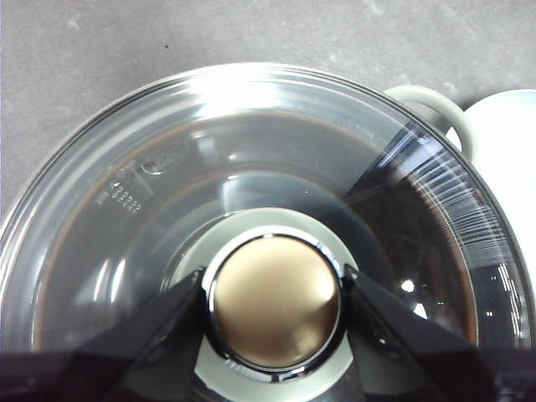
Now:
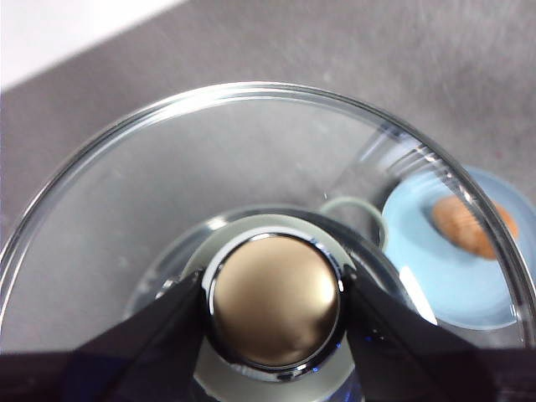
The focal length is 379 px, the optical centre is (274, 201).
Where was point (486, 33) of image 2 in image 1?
out of view
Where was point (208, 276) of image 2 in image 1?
moved
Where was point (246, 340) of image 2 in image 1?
moved
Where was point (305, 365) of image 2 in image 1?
moved
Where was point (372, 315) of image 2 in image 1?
on the gripper
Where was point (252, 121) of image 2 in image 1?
out of view
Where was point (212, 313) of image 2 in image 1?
moved
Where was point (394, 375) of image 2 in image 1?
on the gripper
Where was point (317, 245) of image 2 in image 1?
moved
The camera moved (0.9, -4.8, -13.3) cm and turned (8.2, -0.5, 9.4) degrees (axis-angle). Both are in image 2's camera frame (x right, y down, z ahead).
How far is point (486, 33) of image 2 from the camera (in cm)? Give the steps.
Match in image 1: out of view, so can't triangulate
Depth by eye: about 61.0 cm
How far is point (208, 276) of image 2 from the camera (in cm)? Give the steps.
Match in image 1: it moved, so can't triangulate
Depth by eye: about 11.0 cm
